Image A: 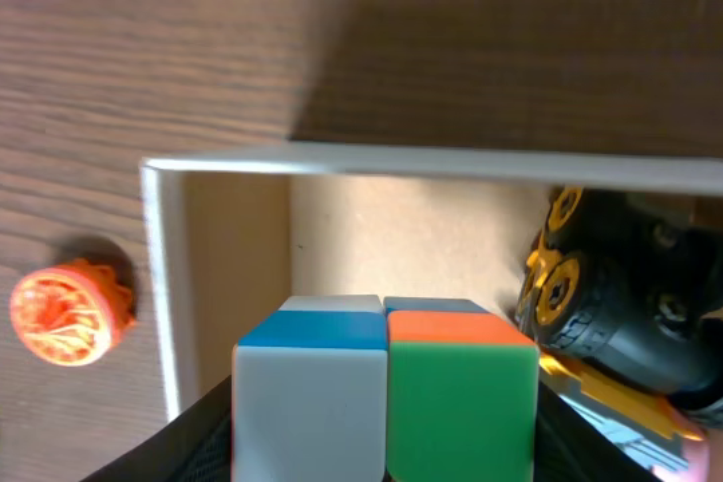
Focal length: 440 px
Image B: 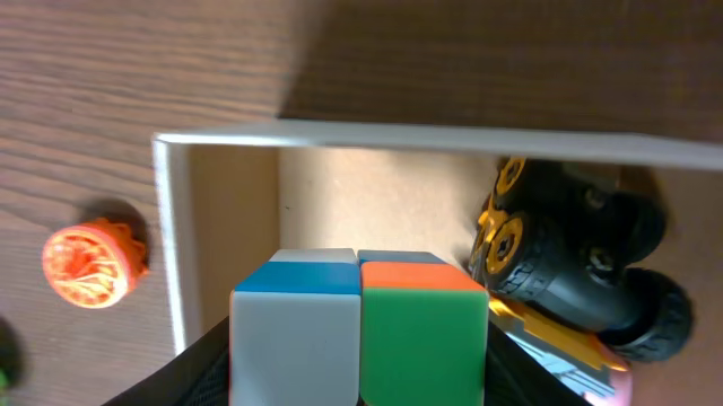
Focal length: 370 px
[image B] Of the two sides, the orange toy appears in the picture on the left.
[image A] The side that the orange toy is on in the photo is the left.
